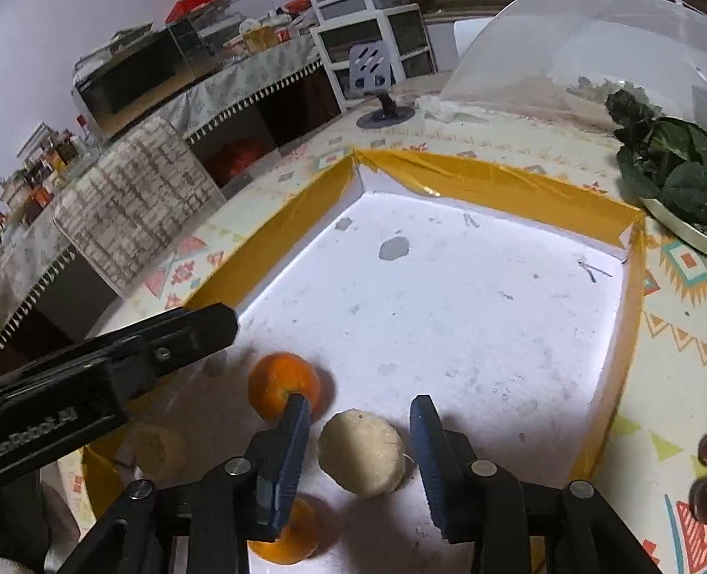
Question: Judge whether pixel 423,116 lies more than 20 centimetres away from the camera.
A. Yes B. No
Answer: A.

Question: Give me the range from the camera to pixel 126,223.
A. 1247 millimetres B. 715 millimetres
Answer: B.

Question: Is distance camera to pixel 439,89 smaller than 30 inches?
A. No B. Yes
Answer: B.

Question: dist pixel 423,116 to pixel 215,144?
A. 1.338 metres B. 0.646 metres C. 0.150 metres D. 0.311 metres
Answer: A.

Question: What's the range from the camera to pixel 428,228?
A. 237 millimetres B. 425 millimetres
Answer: A.

